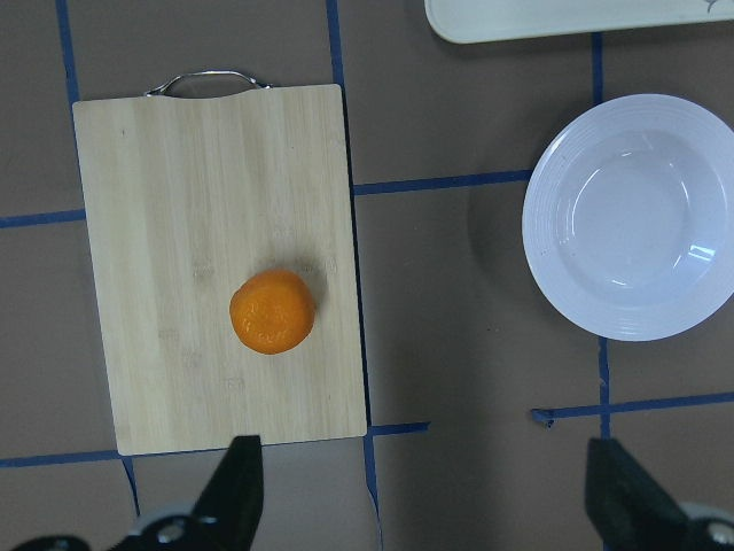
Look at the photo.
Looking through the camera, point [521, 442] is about 53.9cm away.
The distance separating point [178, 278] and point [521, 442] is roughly 37.6cm.
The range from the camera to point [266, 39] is 48.0cm.
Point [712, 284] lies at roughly 49.8cm from the camera.
